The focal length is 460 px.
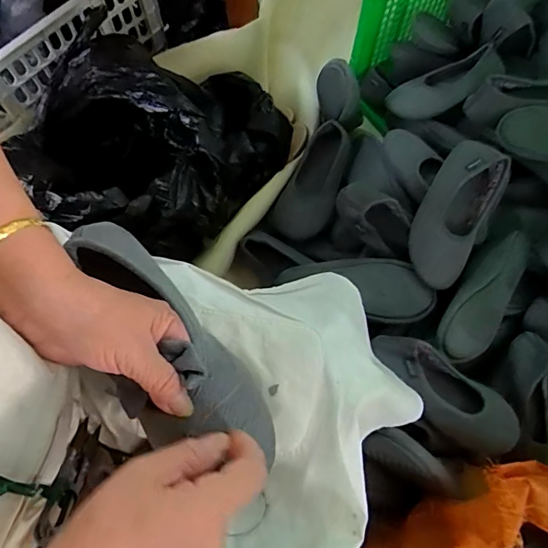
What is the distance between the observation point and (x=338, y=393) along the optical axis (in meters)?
0.370

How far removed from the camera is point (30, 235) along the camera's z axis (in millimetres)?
289

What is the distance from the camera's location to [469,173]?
0.693m

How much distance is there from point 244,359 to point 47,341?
14.9 centimetres

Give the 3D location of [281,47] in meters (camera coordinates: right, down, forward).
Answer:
(0.017, -0.490, 0.988)

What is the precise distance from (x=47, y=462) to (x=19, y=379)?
0.089m

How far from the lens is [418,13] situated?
0.882 metres

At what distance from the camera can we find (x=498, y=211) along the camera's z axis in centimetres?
81.5

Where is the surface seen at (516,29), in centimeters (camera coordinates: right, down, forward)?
(43.5, -43.9, 81.7)

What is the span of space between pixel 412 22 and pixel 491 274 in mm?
525

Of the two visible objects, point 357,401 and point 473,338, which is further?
point 473,338

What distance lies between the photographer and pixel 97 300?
0.288m

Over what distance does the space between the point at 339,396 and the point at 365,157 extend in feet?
1.784

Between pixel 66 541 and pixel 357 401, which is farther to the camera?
pixel 357 401

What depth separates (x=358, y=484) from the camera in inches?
15.28

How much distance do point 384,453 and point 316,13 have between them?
920mm

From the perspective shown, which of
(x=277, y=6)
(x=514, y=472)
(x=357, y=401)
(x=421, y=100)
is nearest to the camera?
(x=357, y=401)

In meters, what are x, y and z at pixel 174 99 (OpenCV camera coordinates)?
(-0.138, -0.243, 0.633)

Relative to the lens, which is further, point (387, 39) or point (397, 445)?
point (387, 39)

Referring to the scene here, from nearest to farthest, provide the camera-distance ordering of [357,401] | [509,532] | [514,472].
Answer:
[357,401] < [509,532] < [514,472]

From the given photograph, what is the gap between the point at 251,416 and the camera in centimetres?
33.8

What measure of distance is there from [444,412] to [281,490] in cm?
31.2

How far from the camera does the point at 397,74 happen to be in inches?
36.79
